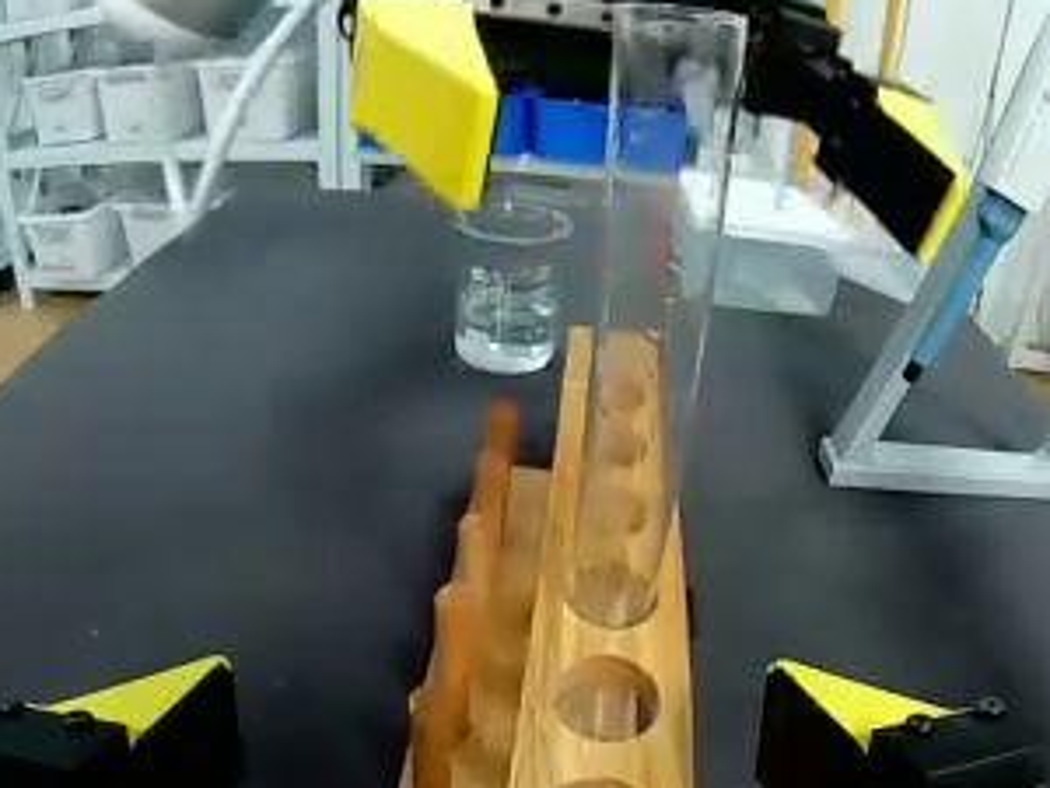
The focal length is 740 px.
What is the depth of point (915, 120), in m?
0.14
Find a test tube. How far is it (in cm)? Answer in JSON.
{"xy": [680, 57], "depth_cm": 10.0}
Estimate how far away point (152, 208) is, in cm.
195.3
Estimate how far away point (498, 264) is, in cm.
38.0
